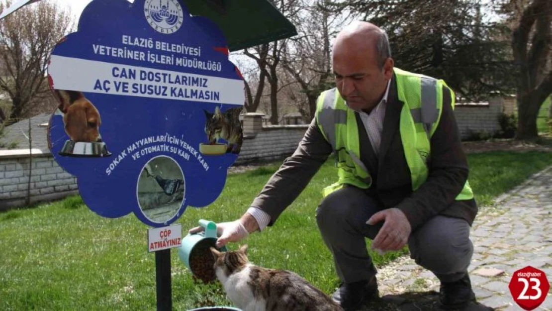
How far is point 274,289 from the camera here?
2.30m

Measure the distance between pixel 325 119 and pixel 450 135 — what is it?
70 centimetres

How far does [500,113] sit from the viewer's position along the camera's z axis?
792 inches

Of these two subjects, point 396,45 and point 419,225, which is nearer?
point 419,225

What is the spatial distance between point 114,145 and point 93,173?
0.16 m

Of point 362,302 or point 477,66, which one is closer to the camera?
point 362,302

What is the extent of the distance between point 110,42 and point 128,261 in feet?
8.97

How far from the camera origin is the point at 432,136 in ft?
8.66

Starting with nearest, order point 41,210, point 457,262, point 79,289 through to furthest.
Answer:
point 457,262 < point 79,289 < point 41,210

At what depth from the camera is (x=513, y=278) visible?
3.04 m

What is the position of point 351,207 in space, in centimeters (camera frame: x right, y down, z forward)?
(44, 30, 278)

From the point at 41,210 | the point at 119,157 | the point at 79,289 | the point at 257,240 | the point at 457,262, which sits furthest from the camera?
the point at 41,210

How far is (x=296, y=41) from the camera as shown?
21.3 m

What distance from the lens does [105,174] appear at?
83.9 inches

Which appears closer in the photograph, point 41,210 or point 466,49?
point 41,210

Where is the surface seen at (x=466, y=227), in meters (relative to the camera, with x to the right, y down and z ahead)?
(1.06, 0.40, 2.67)

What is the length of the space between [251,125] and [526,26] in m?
9.71

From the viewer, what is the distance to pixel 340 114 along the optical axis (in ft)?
9.20

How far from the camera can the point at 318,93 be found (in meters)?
16.6

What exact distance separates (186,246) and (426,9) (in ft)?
39.1

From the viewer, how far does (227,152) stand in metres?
2.65

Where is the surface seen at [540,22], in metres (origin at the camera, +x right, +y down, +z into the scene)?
(8.70, -4.38, 15.71)

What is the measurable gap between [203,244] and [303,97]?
26591 mm
